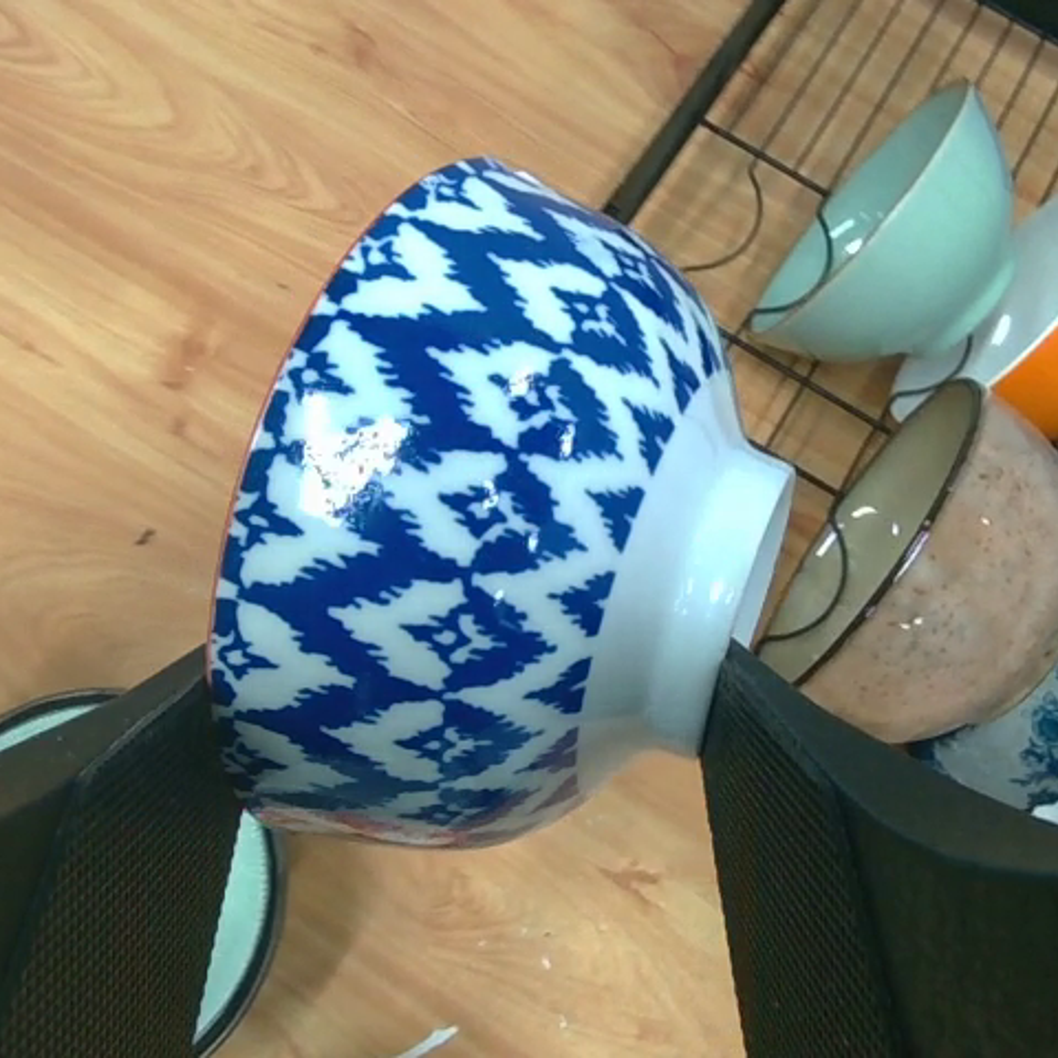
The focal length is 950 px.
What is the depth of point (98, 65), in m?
0.445
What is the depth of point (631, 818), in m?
0.369
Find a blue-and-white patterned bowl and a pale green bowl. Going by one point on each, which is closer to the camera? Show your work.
Blue-and-white patterned bowl: pixel (470, 530), depth ≈ 11.0 cm
Pale green bowl: pixel (902, 234), depth ≈ 32.0 cm
Comparison: 11.0 < 32.0
Answer: blue-and-white patterned bowl
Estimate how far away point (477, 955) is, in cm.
35.1
